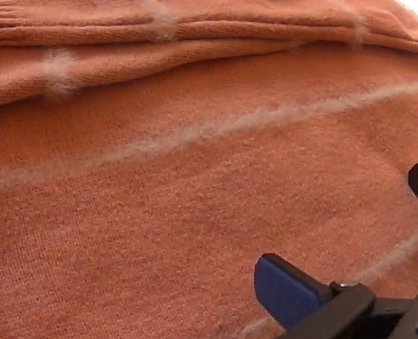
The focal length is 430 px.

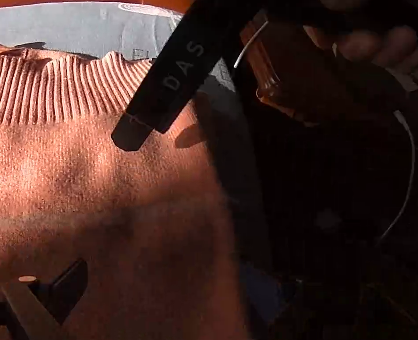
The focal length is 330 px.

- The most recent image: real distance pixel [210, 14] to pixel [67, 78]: 0.185 m
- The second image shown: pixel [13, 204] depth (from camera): 0.181 m
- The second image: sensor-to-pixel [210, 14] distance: 0.112 m
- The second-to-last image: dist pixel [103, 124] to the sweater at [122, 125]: 0.008 m
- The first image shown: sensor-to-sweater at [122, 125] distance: 0.180 m
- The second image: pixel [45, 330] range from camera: 0.065 m
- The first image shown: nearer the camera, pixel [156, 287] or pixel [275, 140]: pixel [156, 287]
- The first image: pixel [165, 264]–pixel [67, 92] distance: 0.081 m
